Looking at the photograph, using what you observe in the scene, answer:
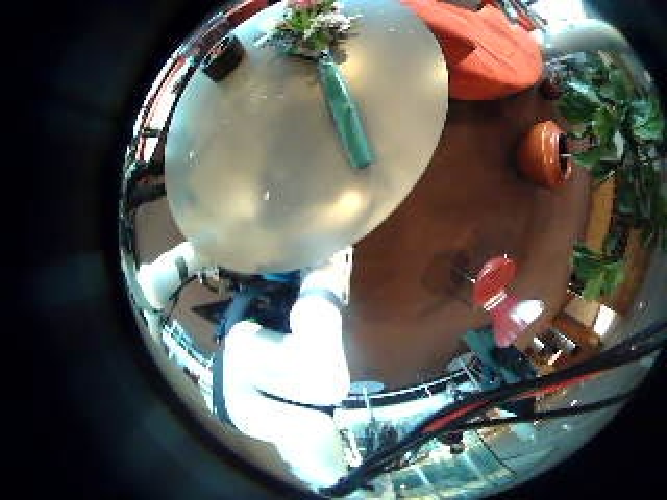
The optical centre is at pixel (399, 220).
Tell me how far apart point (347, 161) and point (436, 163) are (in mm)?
984

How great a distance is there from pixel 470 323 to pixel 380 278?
5.049 feet

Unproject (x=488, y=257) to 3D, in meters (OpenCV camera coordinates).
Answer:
(0.956, 0.402, 1.530)

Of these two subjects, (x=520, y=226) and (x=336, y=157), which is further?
(x=520, y=226)

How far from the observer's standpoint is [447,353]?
1.813 metres

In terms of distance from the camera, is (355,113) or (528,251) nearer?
(355,113)

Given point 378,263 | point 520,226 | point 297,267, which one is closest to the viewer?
point 297,267

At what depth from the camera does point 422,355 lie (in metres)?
1.656

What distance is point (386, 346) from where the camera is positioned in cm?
143.7

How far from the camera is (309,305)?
228 millimetres

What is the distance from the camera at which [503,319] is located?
35.35 inches

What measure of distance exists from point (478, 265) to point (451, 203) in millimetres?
784

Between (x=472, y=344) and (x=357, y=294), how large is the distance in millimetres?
1751

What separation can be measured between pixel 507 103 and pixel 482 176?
3.147ft

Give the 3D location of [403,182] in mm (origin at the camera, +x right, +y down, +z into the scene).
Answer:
(6, -81, 327)

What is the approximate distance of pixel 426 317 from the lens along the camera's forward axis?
1.474 metres

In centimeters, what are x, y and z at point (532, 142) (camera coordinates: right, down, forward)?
(115.8, -68.0, 101.1)

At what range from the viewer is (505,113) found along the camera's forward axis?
1.222m

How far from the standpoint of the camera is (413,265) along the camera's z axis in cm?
127.2

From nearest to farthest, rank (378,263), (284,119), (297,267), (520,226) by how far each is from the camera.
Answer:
(284,119), (297,267), (378,263), (520,226)

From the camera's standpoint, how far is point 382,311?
51.04 inches

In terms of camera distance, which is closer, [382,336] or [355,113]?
[355,113]

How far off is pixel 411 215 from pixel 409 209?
0.170 ft
